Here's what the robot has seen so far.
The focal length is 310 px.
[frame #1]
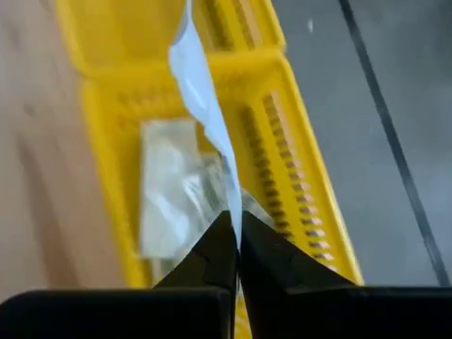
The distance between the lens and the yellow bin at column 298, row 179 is 18.1 centimetres.
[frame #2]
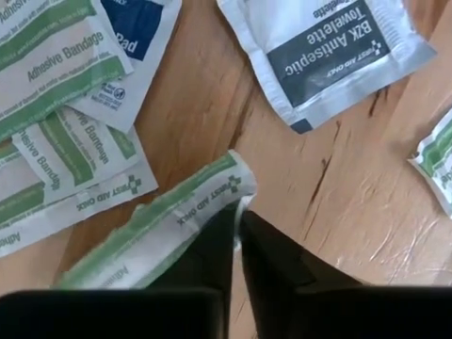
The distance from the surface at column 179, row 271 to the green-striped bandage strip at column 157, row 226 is 3.2 centimetres.
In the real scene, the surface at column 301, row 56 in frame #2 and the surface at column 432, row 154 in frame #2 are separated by 4.9 centimetres, point to point.
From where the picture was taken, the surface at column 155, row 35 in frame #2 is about 8.2 centimetres away.
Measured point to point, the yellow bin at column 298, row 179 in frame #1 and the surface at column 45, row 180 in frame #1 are 14.4 centimetres apart.
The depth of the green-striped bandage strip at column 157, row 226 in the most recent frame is 9.2 centimetres.
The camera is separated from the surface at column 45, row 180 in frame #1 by 16.4 centimetres.
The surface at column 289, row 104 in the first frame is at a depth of 17.5 centimetres.
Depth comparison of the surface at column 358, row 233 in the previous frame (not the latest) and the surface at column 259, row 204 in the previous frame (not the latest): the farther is the surface at column 358, row 233 in the previous frame (not the latest).
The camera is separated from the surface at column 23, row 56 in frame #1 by 17.1 centimetres.
